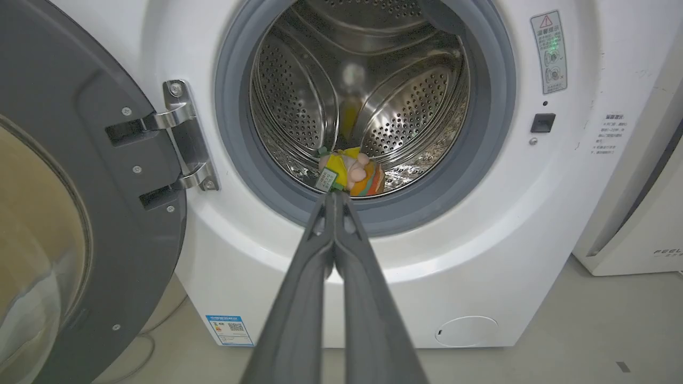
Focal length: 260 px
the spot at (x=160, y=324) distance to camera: 63.0 centimeters
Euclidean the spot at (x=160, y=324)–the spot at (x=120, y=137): 58.3 centimeters
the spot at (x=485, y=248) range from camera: 37.0 centimeters
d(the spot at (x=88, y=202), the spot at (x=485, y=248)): 47.2 centimeters
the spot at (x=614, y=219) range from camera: 59.0 centimeters
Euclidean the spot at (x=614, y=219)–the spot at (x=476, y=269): 49.4 centimeters
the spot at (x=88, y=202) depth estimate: 24.1 centimeters
